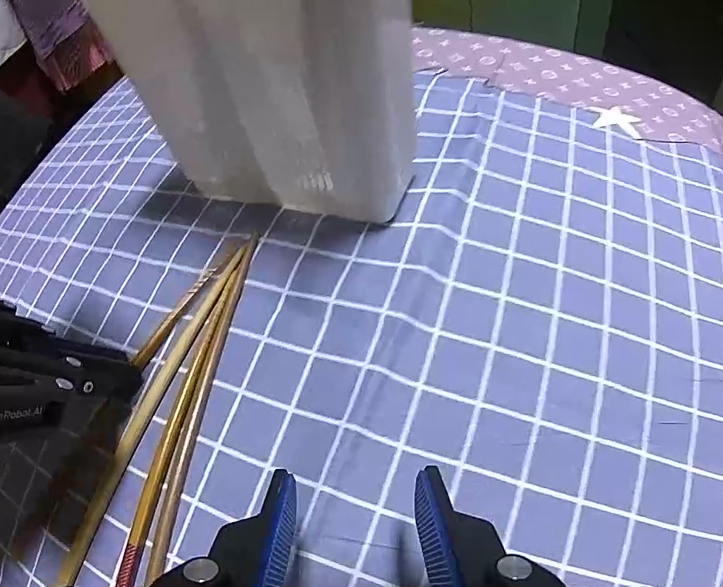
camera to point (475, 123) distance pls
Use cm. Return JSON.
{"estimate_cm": 28}
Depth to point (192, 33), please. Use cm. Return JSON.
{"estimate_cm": 16}
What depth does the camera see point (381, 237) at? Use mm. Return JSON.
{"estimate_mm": 236}
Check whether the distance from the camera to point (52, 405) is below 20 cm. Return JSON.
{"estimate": true}
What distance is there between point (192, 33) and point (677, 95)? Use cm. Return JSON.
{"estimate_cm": 38}
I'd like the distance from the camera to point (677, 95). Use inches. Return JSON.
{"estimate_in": 12}
